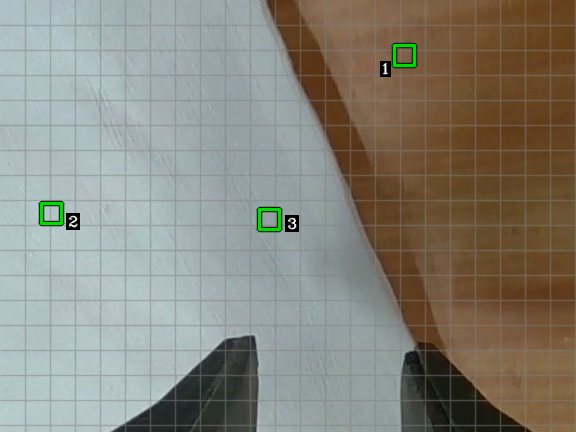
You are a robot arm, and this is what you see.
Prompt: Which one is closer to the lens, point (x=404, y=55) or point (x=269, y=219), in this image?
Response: Point (x=404, y=55).

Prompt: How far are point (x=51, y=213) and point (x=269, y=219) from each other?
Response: 54 millimeters.

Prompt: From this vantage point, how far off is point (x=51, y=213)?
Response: 187 millimeters.

